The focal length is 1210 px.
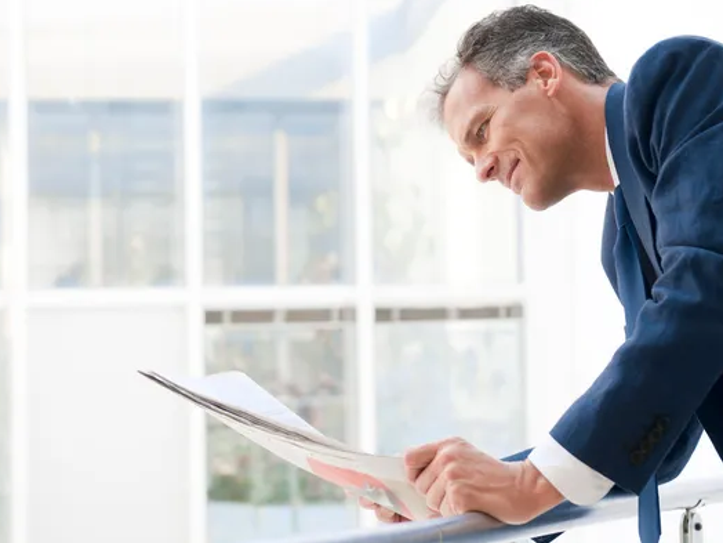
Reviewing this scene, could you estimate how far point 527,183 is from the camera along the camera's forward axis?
5.20 ft

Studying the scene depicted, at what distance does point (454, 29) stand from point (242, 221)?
1308 mm

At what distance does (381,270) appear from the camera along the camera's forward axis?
17.8 ft

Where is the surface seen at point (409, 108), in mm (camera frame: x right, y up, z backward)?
(214, 733, -5470)

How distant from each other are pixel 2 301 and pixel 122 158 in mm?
788

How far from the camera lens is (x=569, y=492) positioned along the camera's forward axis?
120cm

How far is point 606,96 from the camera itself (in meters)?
1.50

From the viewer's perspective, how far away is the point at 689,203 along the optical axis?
3.88 ft

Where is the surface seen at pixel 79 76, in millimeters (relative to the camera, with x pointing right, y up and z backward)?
(-1198, 826, -5175)

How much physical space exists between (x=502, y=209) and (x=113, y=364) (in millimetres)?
1892

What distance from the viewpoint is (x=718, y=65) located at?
50.1 inches

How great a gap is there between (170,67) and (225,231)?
2.45 ft

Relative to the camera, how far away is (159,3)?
17.2 ft

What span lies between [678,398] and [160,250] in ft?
13.9

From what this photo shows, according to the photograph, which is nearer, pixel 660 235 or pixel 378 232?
pixel 660 235

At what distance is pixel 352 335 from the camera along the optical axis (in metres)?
5.38

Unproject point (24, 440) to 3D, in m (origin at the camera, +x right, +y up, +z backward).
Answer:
(-1.39, -0.69, -5.02)

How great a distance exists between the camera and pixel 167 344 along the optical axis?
5198 mm

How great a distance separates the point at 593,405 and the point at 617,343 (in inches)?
159

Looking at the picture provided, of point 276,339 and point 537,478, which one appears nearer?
point 537,478
